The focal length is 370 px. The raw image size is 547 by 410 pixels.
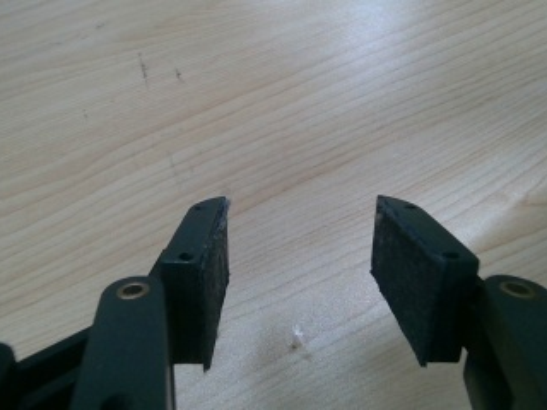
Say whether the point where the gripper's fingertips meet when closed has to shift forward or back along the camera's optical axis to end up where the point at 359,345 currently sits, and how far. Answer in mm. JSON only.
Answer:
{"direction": "forward", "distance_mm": 27}

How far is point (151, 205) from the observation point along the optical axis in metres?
0.187

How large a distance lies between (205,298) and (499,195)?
5.83 inches

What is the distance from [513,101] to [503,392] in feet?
0.590

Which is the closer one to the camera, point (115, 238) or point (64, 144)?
point (115, 238)

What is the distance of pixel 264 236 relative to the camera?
0.170 metres

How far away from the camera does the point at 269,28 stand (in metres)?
0.253

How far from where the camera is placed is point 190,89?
0.229 metres

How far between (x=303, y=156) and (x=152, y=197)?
3.15 inches

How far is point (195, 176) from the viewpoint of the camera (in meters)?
0.193

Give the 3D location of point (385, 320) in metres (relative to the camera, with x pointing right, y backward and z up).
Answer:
(0.043, -0.145, -0.045)

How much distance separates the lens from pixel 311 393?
0.134 m

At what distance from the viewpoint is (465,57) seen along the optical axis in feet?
0.707

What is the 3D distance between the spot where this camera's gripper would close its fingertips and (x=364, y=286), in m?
0.056

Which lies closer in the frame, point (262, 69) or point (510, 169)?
point (510, 169)

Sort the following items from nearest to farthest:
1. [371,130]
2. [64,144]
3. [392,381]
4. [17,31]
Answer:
[392,381] → [371,130] → [64,144] → [17,31]

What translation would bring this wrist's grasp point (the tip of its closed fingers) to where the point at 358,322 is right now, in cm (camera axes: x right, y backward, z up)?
(2.6, -3.2, -3.8)

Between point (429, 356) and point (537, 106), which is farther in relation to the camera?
point (537, 106)

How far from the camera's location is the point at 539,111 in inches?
7.43

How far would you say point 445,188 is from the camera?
0.565 ft

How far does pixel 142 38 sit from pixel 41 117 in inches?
3.54

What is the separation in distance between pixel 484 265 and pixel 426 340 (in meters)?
0.091

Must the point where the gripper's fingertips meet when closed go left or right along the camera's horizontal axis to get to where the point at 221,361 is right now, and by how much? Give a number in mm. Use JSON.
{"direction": "left", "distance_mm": 27}

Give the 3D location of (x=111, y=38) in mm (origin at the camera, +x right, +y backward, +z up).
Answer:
(-120, -270, 124)

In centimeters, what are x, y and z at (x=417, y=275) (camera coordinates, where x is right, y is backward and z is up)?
(3.1, -8.1, -1.5)

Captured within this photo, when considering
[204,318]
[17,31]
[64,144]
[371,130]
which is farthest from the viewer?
[17,31]

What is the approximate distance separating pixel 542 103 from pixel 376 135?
0.086 metres
